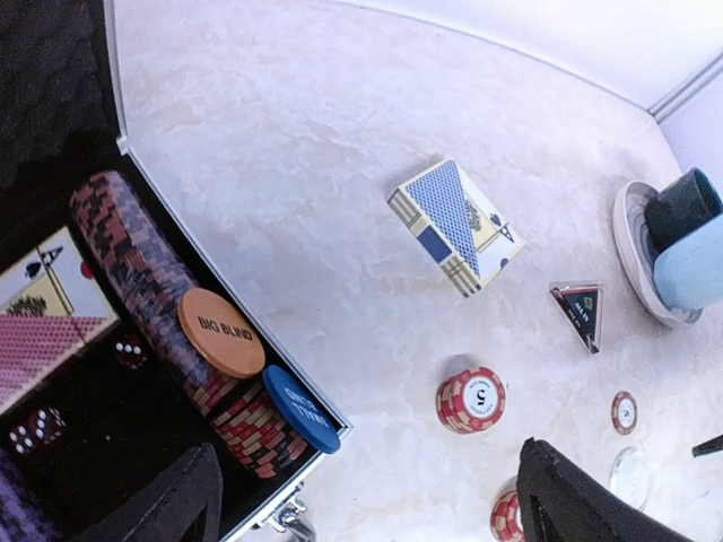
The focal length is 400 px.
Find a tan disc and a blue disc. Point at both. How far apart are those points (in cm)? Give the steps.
Tan disc: at (215, 326), depth ≈ 16.4 cm
Blue disc: at (299, 409), depth ≈ 16.7 cm
Offset across the image ≈ 5.1 cm
Depth offset = 16.7 − 16.4 = 0.3 cm
Total distance = √(offset across the image² + depth offset²) = √(5.1² + 0.3²) = 5.1 cm
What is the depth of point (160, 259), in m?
0.178
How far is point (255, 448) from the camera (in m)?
0.160
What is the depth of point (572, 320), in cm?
30.4
